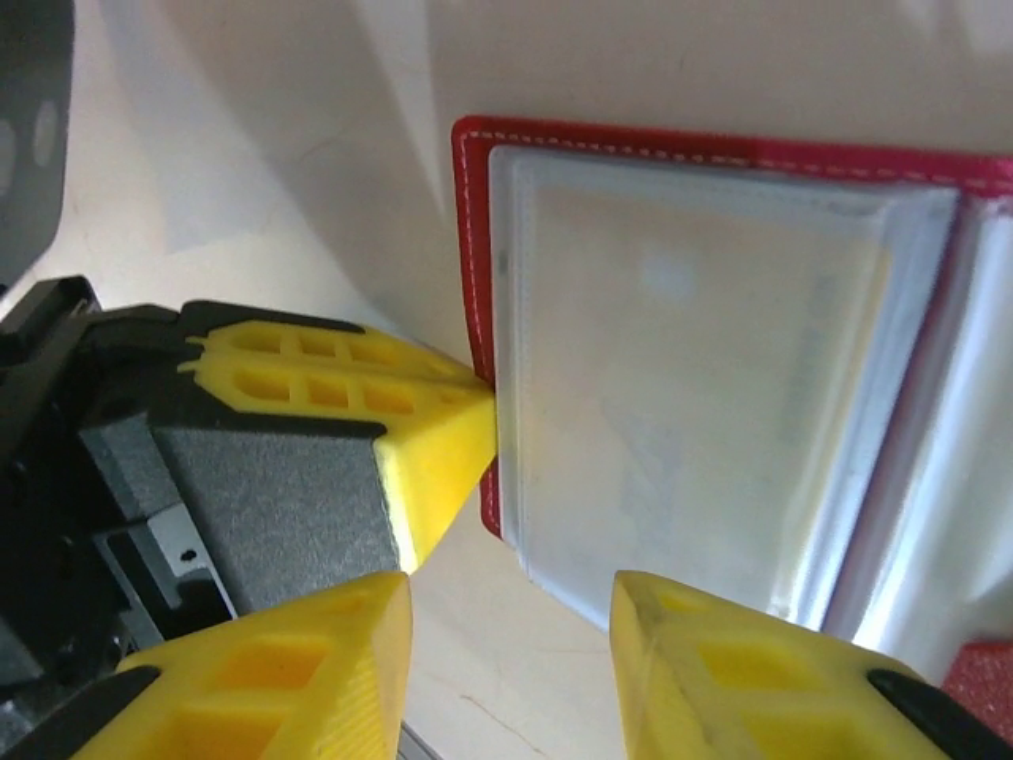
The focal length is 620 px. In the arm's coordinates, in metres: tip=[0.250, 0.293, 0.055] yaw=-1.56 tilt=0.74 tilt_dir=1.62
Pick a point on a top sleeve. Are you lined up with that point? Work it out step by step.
Top sleeve: at (681, 380)
Going straight down, the gripper lands at: (622, 508)
Gap right in the picture ~ 0.007 m
Gap up in the picture ~ 0.029 m
Picture right, in the arm's axes = (cos(yaw), sin(yaw)) = (cos(-1.56), sin(-1.56)) = (0.011, -1.000)
Picture up, in the arm's axes = (-sin(yaw), cos(yaw)) = (1.000, 0.011)
Move = gap right * picture right + gap up * picture up = 0.007 * (0.011, -1.000) + 0.029 * (1.000, 0.011) = (0.029, -0.007) m
Goal = tip + move = (0.250, 0.293) + (0.029, -0.007) = (0.279, 0.286) m
Distance to move = sqrt(0.029**2 + (-0.007)**2) = 0.030 m
Lined up (within 0.02 m)? 0.030 >= 0.02, so no
